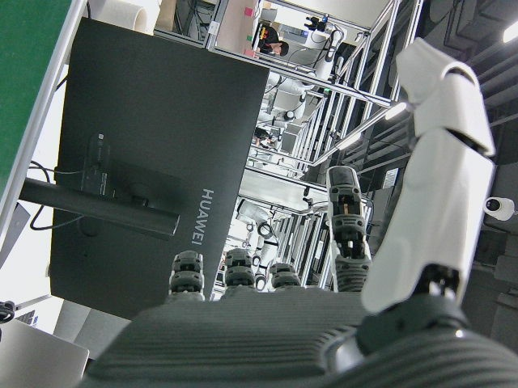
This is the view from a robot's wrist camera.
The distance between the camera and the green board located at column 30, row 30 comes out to 0.217m.
